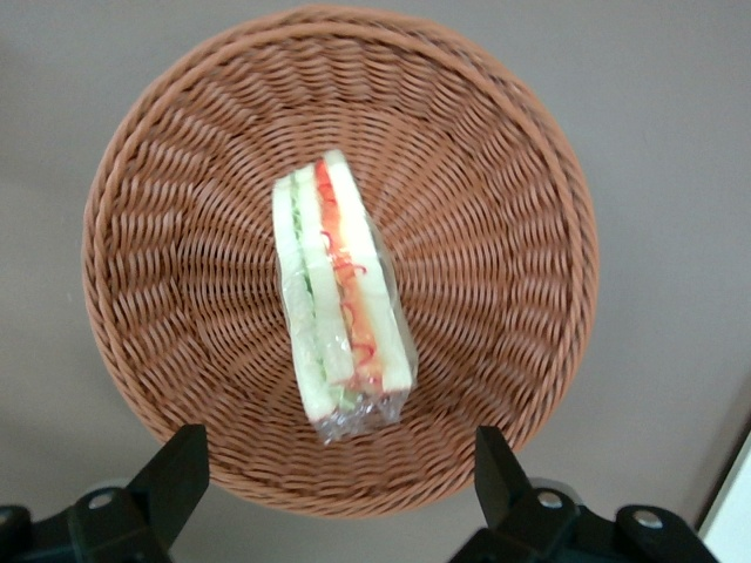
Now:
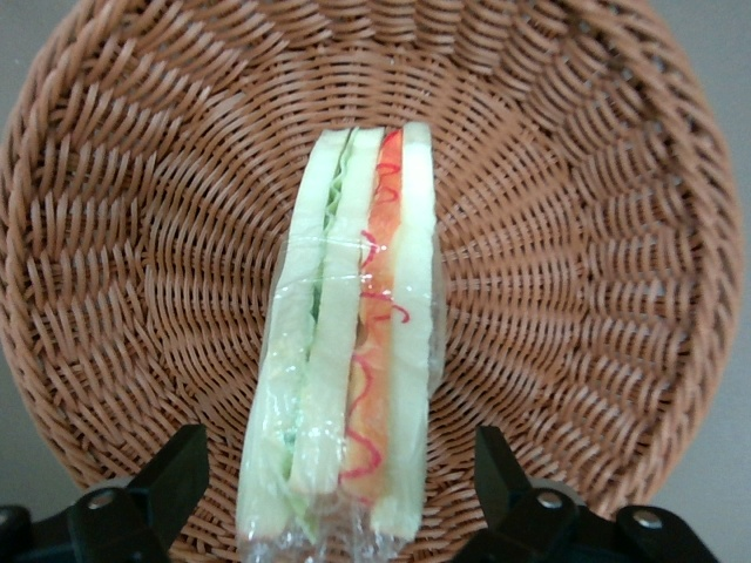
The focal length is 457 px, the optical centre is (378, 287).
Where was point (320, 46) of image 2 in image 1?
[252, 126]
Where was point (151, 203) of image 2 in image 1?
[183, 276]
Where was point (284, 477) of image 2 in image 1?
[324, 380]
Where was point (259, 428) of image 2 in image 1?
[301, 360]
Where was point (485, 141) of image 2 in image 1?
[385, 142]
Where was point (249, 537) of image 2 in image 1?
[316, 419]
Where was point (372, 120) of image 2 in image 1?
[305, 159]
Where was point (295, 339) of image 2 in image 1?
[302, 306]
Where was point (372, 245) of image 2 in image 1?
[329, 237]
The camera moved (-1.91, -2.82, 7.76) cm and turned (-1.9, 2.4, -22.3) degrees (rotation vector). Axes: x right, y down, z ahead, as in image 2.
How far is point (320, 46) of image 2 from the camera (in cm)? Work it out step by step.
In image 1: (252, 126)
Lens distortion: small
Corrected for the turn = (252, 126) rotated by (1.9, -2.4, 22.3) degrees = (305, 67)
Shift in y = 67 - 46 = 21 px
Pixels from centre = 67 - 287 = -220 px
Depth = (focal length * move down - pixels from centre * move ahead) / shift = (457 * (-2.82) - (-220) * 7.76) / 21 = (-1288.74 - (-1707.2)) / 21 = 418.46 / 21 = 19.9 cm
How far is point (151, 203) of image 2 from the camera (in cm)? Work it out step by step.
In image 1: (183, 276)
Lens distortion: small
Corrected for the turn = (183, 276) rotated by (1.9, -2.4, 22.3) degrees = (182, 182)
Shift in x = 182 - 151 = 31 px
Pixels from centre = 182 - 378 = -196 px
Depth = (focal length * move right - pixels from centre * move ahead) / shift = (457 * (-1.91) - (-196) * 7.76) / 31 = (-872.87 - (-1520.96)) / 31 = 648.09 / 31 = 20.9 cm
